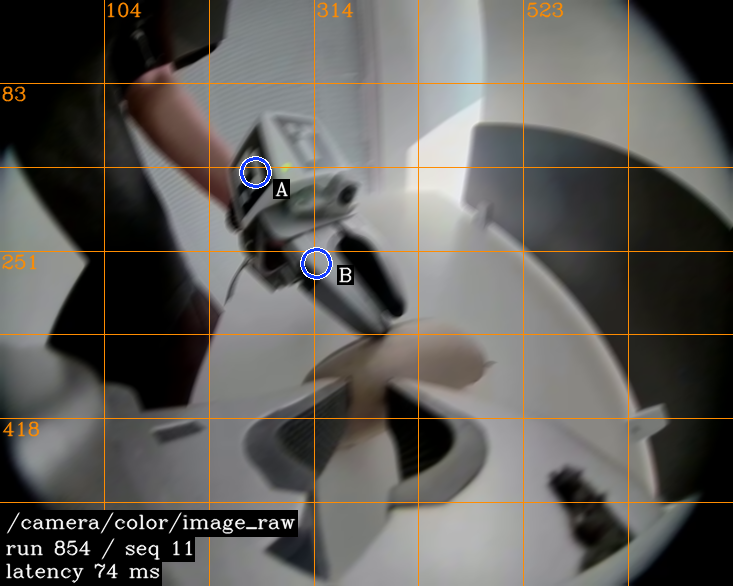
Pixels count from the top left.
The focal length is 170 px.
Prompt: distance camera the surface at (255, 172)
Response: About 8.9 centimeters from the camera.

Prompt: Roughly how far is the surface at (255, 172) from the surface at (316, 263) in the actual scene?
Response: Just about 7.7 centimeters.

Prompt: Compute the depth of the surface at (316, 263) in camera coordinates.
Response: About 11.7 centimeters.

